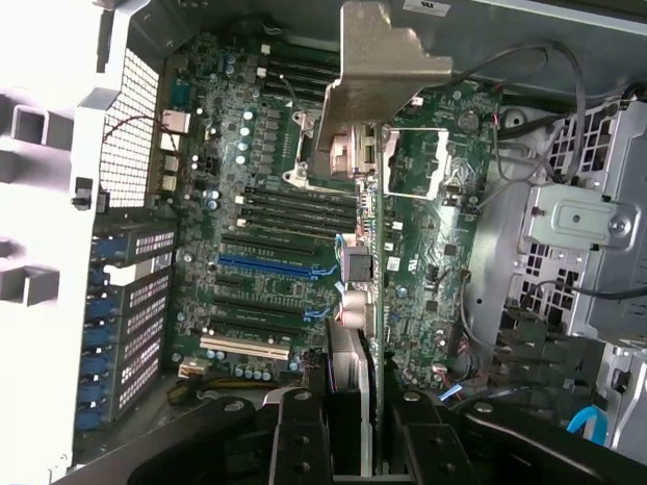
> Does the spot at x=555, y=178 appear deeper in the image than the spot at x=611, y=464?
Yes
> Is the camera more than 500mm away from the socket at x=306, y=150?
No
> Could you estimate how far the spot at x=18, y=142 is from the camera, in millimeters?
Around 396mm
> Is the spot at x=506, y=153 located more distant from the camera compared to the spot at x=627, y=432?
Yes
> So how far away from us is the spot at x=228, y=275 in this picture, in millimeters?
Around 398mm
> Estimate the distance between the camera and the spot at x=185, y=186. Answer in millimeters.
Around 387mm
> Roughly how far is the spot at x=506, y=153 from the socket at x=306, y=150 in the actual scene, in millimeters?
Around 200mm
